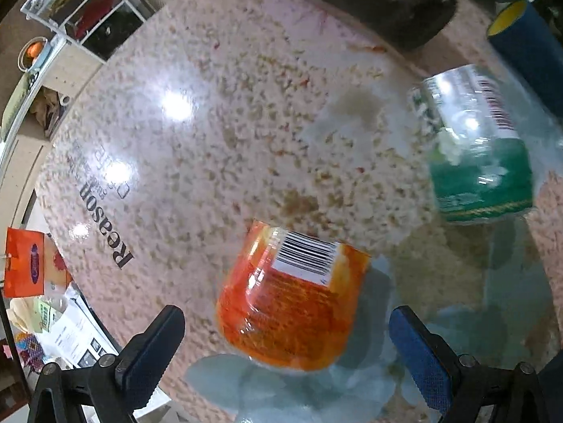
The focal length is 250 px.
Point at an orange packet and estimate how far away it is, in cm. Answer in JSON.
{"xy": [288, 301], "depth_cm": 8.8}
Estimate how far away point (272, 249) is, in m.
0.094
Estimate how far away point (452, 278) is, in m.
0.143
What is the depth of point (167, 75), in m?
0.146
